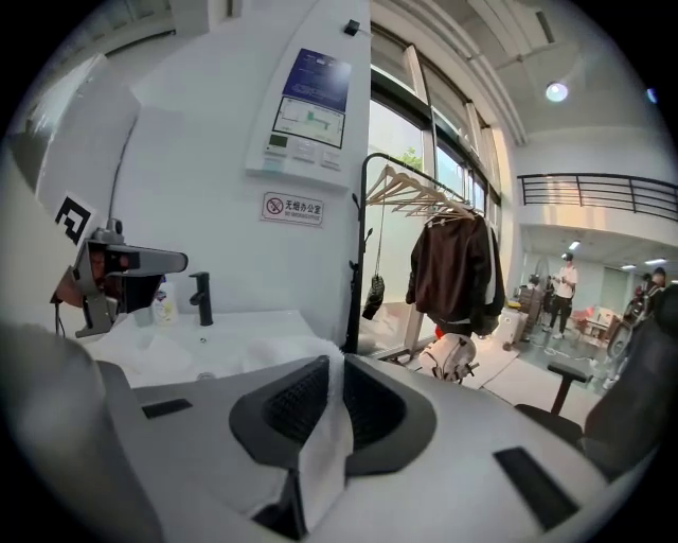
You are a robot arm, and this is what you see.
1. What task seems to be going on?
Probably cleaning the washbasin
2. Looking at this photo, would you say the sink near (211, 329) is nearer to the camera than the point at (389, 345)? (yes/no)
Yes
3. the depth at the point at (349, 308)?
It's roughly 767 mm from the lens.
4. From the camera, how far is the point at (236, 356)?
Roughly 411 mm.
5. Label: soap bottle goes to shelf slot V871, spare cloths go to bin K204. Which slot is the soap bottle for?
The soap bottle goes to shelf slot V871.
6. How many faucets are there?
One
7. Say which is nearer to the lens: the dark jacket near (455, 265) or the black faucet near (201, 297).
The black faucet sits closer.
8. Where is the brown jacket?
Hanging on the clothes rack
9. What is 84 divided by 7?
84 divided by 7 is 12.
